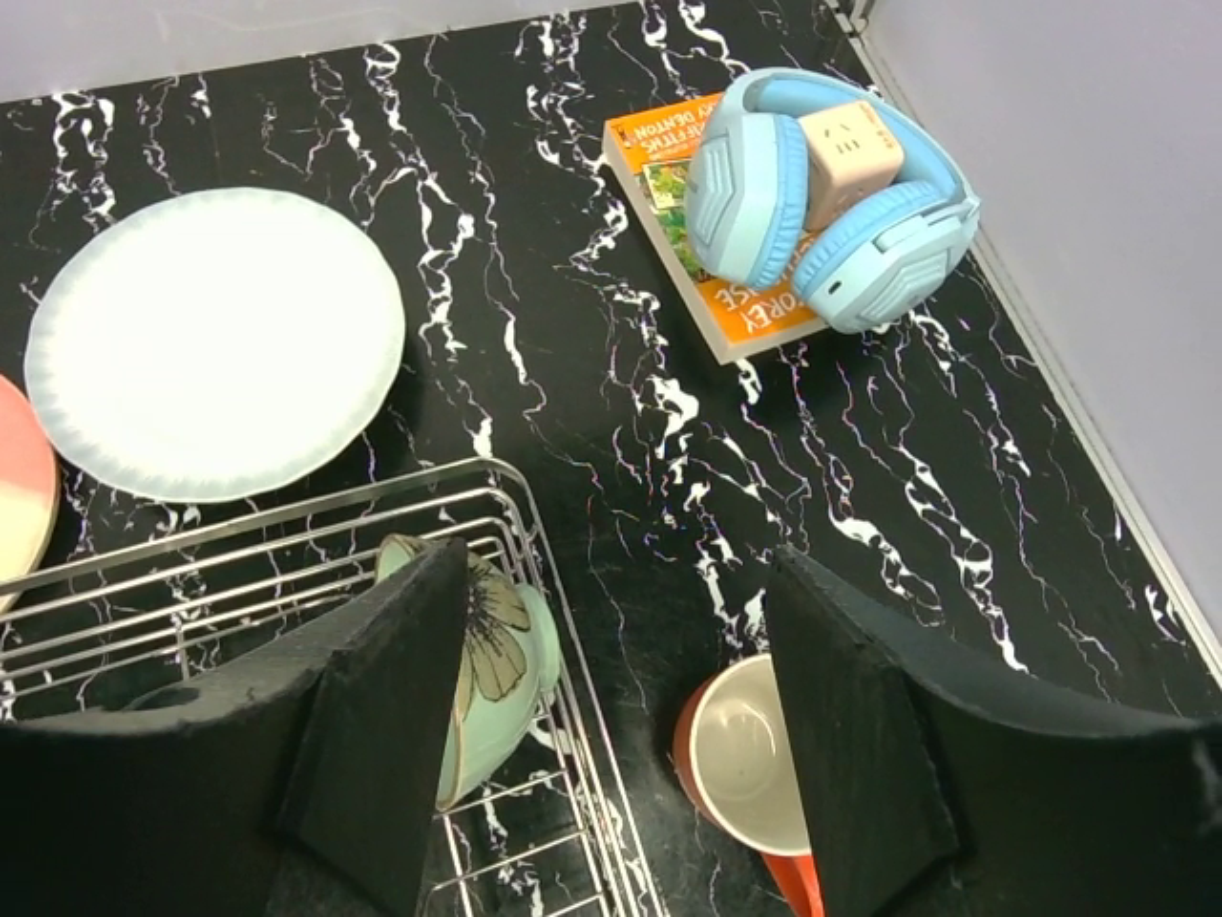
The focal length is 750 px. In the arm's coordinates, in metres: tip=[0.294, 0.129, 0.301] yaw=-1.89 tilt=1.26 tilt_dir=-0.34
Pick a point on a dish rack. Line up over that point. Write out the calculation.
Dish rack: pixel (117, 625)
Spot straight below the gripper: (589, 696)
Offset right in the picture: about -0.262 m
Offset up in the picture: about 0.037 m
Picture right, in the arm's axes = (cos(yaw), sin(yaw)) = (cos(-1.89), sin(-1.89)) = (-0.314, -0.949)
Picture up, in the arm's axes = (-sin(yaw), cos(yaw)) = (0.949, -0.314)
Move = offset right * picture right + offset up * picture up = -0.262 * (-0.314, -0.949) + 0.037 * (0.949, -0.314) = (0.117, 0.237) m
Goal = tip + move = (0.294, 0.129) + (0.117, 0.237) = (0.411, 0.366) m
Distance to move = sqrt(0.117^2 + 0.237^2) = 0.264 m
Lined up before the move (within 0.02 m)? 0.264 >= 0.02, so no
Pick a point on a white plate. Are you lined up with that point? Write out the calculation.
White plate: pixel (214, 352)
Spot straight below the gripper: (589, 696)
Offset right in the picture: about -0.233 m
Offset up in the picture: about 0.200 m
Picture right, in the arm's axes = (cos(yaw), sin(yaw)) = (cos(-1.89), sin(-1.89)) = (-0.314, -0.949)
Picture up, in the arm's axes = (-sin(yaw), cos(yaw)) = (0.949, -0.314)
Move = offset right * picture right + offset up * picture up = -0.233 * (-0.314, -0.949) + 0.200 * (0.949, -0.314) = (0.263, 0.158) m
Goal = tip + move = (0.294, 0.129) + (0.263, 0.158) = (0.557, 0.287) m
Distance to move = sqrt(0.263^2 + 0.158^2) = 0.307 m
Lined up (within 0.02 m)? 0.307 >= 0.02, so no
